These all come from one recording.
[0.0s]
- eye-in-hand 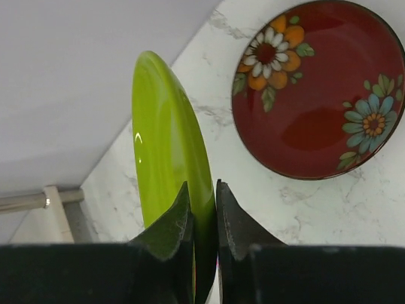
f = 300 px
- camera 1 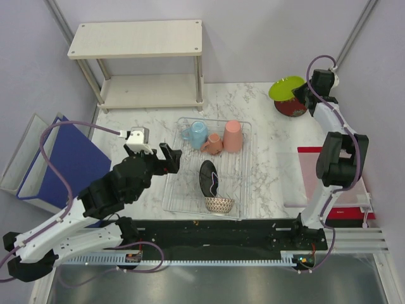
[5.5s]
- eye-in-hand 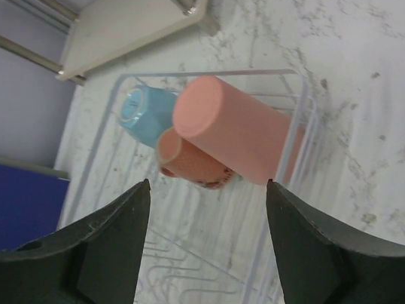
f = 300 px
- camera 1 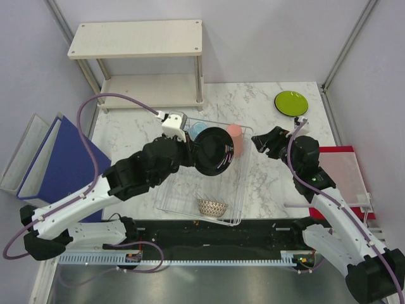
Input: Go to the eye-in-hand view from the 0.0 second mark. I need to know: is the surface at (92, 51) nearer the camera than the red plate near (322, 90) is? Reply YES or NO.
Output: NO.
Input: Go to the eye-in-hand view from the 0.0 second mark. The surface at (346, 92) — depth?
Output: ~247 mm.
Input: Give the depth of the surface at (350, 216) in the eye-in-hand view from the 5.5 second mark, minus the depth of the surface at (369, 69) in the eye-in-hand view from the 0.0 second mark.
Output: 58 mm.
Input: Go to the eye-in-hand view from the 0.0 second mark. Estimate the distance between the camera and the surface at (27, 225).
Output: ~566 mm.
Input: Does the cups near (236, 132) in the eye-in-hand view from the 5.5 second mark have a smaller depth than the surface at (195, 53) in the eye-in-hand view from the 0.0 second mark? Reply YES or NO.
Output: YES.
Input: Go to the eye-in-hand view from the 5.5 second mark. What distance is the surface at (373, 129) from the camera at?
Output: ~300 mm.
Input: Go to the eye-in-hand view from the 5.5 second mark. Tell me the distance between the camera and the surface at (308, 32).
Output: ~383 mm.
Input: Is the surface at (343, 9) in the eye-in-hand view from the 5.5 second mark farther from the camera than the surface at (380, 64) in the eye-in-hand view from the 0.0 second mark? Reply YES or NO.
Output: YES.
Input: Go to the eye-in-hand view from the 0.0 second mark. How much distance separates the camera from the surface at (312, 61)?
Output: ~266 mm.
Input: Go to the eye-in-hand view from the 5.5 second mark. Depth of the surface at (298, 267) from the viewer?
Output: ~96 mm.
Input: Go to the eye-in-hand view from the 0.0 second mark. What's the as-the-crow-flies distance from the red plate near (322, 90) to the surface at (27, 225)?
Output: ~571 mm.
